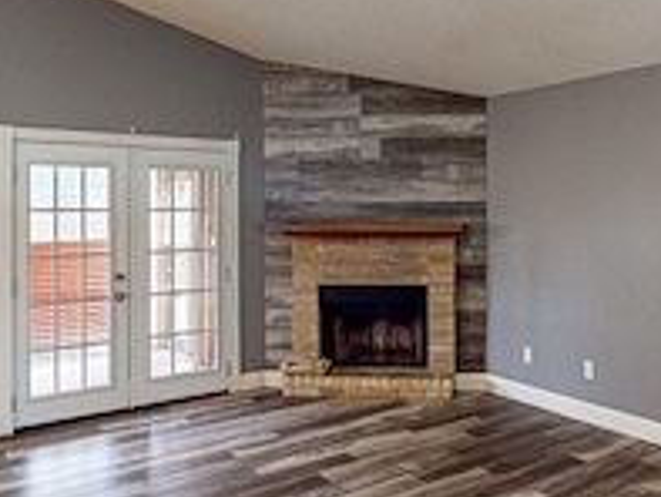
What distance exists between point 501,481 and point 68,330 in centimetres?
318

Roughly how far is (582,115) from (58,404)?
4085 millimetres

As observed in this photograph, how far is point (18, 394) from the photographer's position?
17.3 ft

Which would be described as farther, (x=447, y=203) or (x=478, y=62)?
(x=447, y=203)

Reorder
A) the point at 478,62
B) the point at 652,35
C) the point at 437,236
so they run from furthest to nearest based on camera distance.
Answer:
the point at 437,236 > the point at 478,62 > the point at 652,35

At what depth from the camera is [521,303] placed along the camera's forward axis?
17.6 ft

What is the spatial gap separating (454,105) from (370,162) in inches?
32.6

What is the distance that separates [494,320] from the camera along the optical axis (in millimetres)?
5663

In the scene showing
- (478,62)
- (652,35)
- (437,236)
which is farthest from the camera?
(437,236)

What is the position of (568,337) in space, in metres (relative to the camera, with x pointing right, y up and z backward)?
(1.77, -0.63, -4.93)

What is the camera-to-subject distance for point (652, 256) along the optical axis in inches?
167

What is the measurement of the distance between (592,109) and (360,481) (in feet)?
9.26

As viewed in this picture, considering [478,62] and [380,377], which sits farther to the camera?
[380,377]

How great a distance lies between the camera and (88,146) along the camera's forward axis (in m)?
5.42

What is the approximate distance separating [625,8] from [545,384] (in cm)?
288

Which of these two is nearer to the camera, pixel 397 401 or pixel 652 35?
pixel 652 35

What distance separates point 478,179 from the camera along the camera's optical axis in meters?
5.70

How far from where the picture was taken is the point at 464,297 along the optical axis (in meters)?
5.75

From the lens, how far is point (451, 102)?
5.68m

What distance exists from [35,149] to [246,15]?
1673 mm

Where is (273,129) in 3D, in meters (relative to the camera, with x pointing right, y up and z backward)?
(-0.36, 0.99, -5.99)

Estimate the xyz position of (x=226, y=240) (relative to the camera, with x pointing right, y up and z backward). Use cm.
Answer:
(-70, 9, -596)

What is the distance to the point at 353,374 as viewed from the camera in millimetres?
5782
